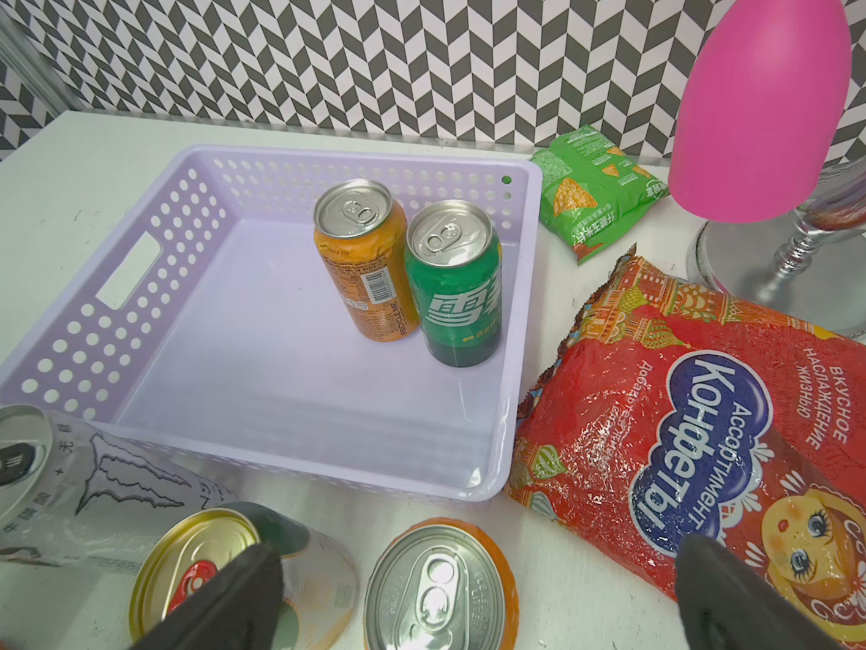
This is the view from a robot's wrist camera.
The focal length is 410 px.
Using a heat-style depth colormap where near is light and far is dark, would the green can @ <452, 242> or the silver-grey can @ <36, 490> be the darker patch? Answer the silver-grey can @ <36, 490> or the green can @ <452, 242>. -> the green can
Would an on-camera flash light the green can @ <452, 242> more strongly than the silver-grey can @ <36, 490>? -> no
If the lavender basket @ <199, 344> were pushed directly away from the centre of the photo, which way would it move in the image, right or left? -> left
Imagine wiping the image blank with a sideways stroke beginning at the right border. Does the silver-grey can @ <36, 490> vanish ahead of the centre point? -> no
